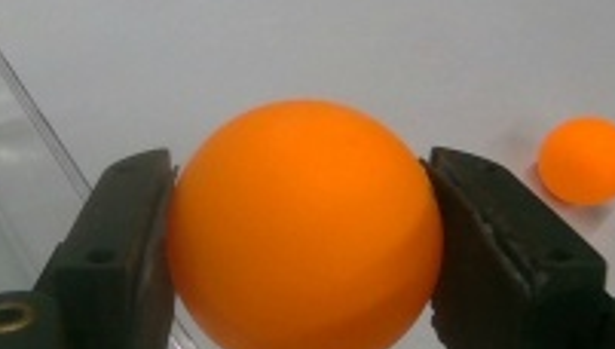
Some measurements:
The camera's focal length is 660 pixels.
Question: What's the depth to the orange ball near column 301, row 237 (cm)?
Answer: 7.5 cm

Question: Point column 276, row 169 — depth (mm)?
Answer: 76 mm

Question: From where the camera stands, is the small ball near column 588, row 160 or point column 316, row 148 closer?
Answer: Point column 316, row 148

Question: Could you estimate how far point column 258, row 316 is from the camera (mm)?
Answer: 83 mm

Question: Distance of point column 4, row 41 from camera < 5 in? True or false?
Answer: False

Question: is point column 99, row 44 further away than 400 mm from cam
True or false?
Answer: False

